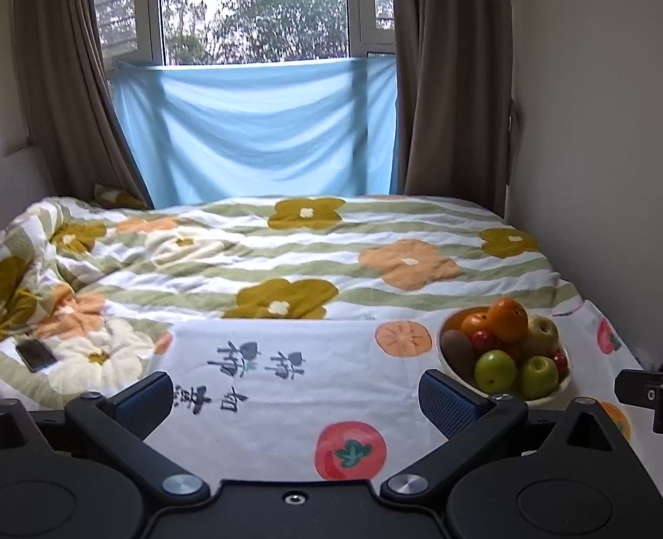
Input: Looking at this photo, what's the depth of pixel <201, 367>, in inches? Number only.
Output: 18.9
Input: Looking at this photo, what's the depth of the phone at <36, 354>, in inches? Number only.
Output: 28.3
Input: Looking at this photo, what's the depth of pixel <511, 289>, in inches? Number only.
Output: 38.1
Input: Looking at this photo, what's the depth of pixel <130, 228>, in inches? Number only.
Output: 48.8
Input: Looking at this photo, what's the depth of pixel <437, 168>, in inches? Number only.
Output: 63.7
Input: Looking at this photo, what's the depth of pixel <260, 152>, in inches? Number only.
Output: 66.8
